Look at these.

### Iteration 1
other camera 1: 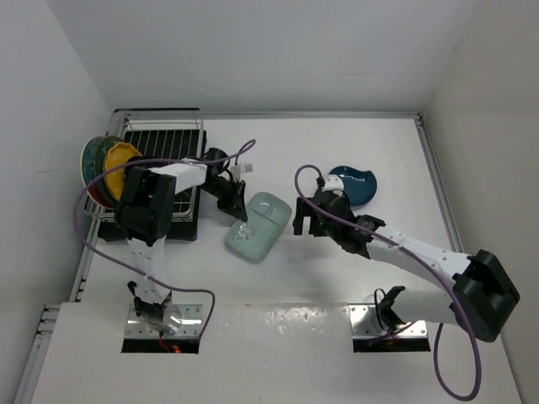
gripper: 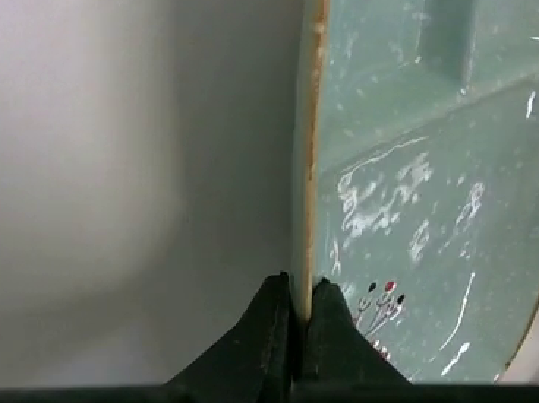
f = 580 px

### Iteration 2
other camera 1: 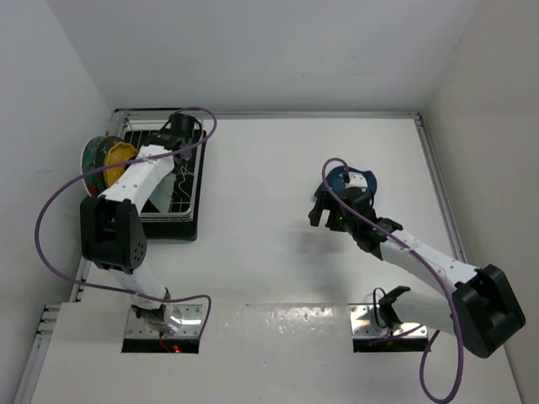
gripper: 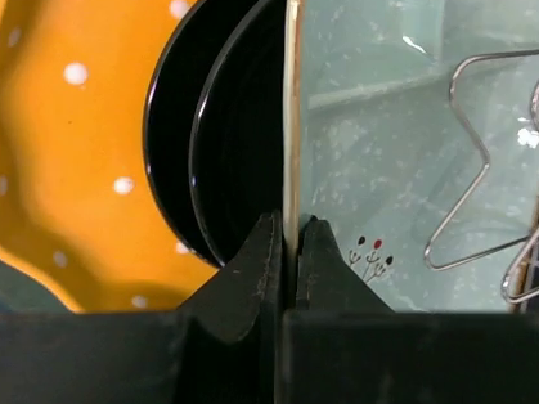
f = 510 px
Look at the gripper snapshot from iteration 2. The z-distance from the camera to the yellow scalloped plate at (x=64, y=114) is 20 centimeters.
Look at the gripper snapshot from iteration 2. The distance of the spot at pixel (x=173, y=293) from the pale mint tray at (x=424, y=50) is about 16 centimeters.
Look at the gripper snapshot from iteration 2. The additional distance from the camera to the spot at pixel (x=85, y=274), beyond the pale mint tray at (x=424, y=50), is 6 centimeters.
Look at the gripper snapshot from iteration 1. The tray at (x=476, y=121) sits 18 centimeters from the camera.
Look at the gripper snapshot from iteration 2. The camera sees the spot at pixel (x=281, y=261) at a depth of 11 centimeters.
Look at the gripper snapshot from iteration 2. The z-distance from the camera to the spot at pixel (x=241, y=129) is 18 centimeters.
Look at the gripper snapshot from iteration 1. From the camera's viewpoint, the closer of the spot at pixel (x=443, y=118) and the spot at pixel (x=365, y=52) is the spot at pixel (x=365, y=52).
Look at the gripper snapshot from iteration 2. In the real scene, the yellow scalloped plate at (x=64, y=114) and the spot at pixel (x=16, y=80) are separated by 2 centimeters, point to point.
